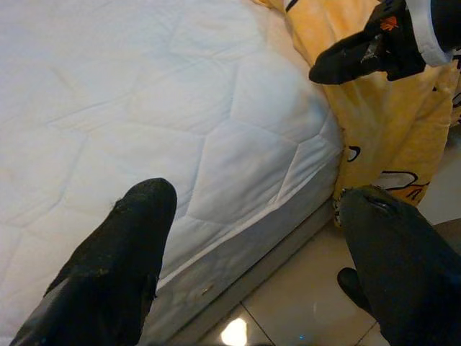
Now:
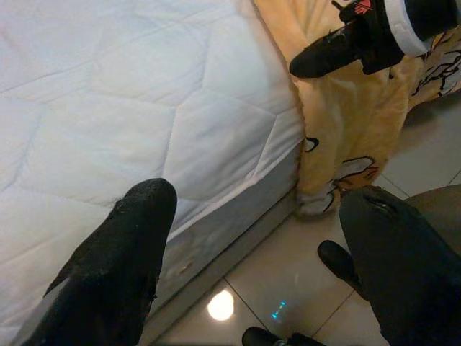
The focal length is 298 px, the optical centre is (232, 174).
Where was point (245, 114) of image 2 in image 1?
[270, 142]
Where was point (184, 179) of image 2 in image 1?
[211, 203]
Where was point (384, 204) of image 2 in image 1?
on the gripper
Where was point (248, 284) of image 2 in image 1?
[266, 310]
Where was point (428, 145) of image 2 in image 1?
[451, 172]
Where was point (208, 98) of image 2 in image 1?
[235, 127]
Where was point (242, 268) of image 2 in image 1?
[260, 293]
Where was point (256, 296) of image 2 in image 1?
[274, 323]
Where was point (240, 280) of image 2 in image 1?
[258, 305]
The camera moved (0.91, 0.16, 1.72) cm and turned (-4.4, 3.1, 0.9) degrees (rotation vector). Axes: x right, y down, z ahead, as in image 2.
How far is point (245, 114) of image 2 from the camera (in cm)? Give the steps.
Same point in image 1: (270, 142)
Lens distortion: small
With the camera's turn undone = (270, 142) rotated by (4.4, -3.1, -0.9) degrees = (253, 118)
Parallax in x = 253 - 245 = 8 px, too small to triangulate
Depth ≈ 31.1 cm
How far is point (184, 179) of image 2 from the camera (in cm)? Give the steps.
Same point in image 1: (211, 203)
Lens distortion: small
With the camera's turn undone = (211, 203) rotated by (4.4, -3.1, -0.9) degrees = (195, 181)
Parallax in x = 195 - 184 = 11 px
Pixels from centre = 195 - 232 = -37 px
Depth = (focal length × move right - pixels from centre × move ahead) / parallax = (298 × 0.91 - (-37) × 1.72) / 11 = (271.18 - (-63.64)) / 11 = 334.82 / 11 = 30.4 cm
